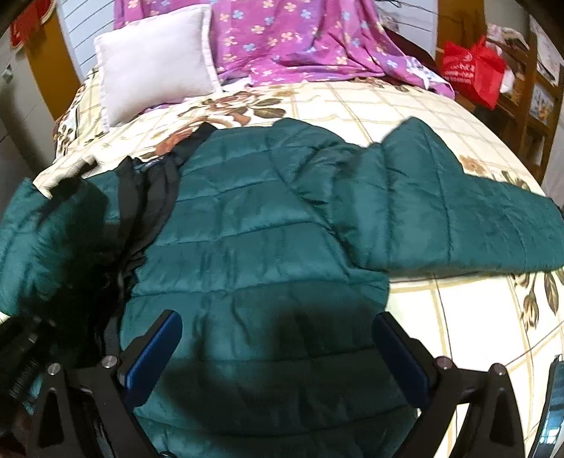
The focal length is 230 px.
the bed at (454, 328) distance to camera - 13.5 centimetres
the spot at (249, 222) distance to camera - 18.9 centimetres
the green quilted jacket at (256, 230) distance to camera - 18.6 centimetres
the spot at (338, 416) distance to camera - 9.2 centimetres
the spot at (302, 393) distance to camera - 10.4 centimetres
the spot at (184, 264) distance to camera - 17.1 centimetres
